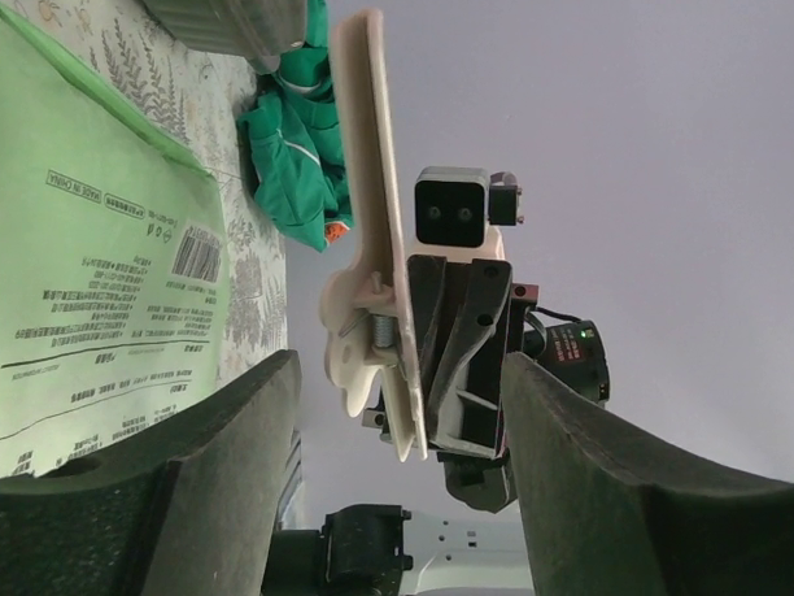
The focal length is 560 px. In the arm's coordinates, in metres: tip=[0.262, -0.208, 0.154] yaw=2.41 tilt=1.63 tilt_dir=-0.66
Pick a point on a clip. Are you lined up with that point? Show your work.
Clip: pixel (375, 234)
Going straight down, the gripper lands at: (349, 363)
Error right in the image ≈ -0.021 m (measured parallel to the ground, though from here the point appears right of the landing spot)
Error up in the image ≈ -0.027 m (measured parallel to the ground, though from here the point appears above the landing spot)
Image right, in the arm's axes = (cos(yaw), sin(yaw)) = (cos(2.41), sin(2.41)) = (-0.744, 0.668)
Image up, in the arm's axes = (-sin(yaw), cos(yaw)) = (-0.668, -0.744)
Move = error right * image right + error up * image up = -0.021 * (-0.744, 0.668) + (-0.027) * (-0.668, -0.744) = (0.034, 0.006) m
Goal = tip + move = (0.262, -0.208) + (0.034, 0.006) = (0.296, -0.202) m
Distance to move = sqrt(0.034^2 + 0.006^2) = 0.035 m
Lined up (within 0.02 m)? 0.035 >= 0.02, so no
